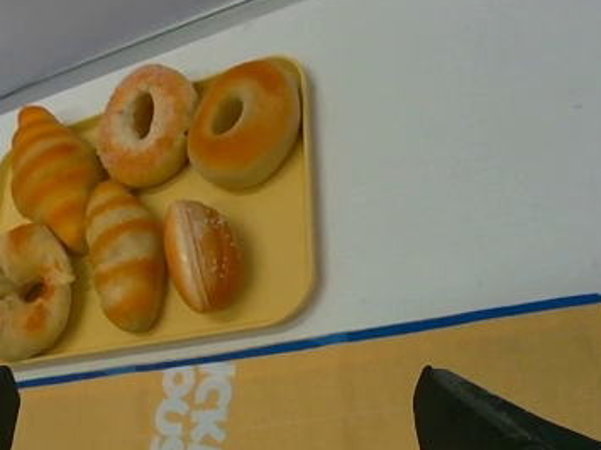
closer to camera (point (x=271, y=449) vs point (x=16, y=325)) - Point (x=271, y=449).
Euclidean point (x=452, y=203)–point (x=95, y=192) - 10.5 in.
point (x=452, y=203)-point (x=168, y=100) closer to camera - Point (x=452, y=203).
